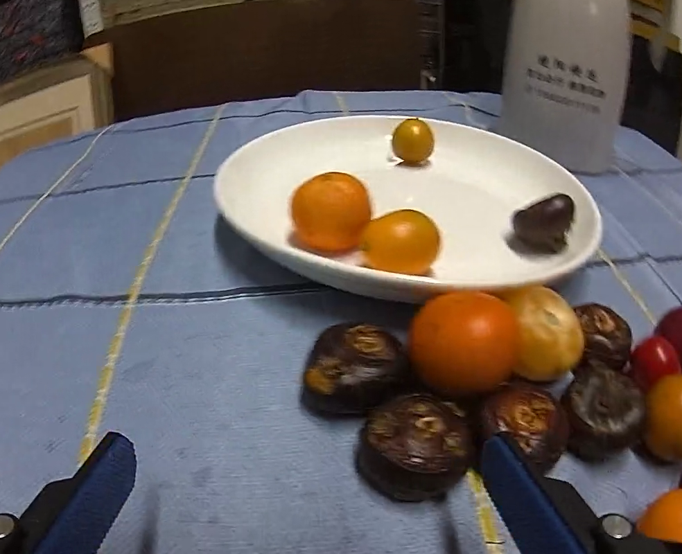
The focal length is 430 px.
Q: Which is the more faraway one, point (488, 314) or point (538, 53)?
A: point (538, 53)
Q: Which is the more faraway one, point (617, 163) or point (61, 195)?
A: point (617, 163)
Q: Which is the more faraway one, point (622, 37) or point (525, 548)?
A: point (622, 37)
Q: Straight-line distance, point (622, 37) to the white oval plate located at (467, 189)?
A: 258 mm
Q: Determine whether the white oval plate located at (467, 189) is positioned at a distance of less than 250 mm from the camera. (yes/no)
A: no
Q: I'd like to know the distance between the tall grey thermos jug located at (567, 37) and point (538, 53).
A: 38 mm
